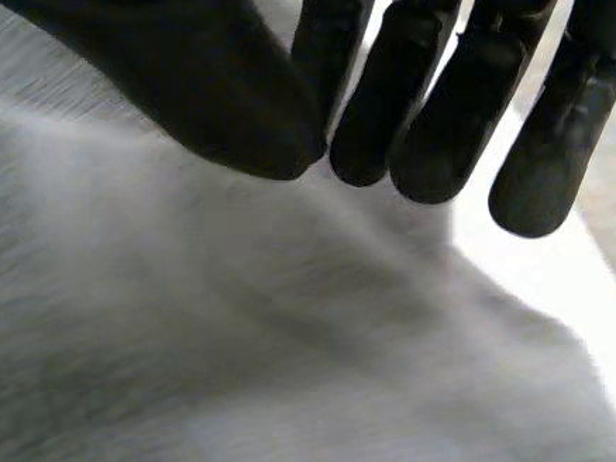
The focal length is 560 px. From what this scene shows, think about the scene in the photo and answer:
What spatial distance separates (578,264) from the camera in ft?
1.51

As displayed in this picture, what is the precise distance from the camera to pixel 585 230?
508 millimetres

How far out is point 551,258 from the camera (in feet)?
1.45

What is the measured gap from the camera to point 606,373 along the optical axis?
0.40 metres

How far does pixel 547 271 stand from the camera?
1.397ft

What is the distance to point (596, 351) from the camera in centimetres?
40.6
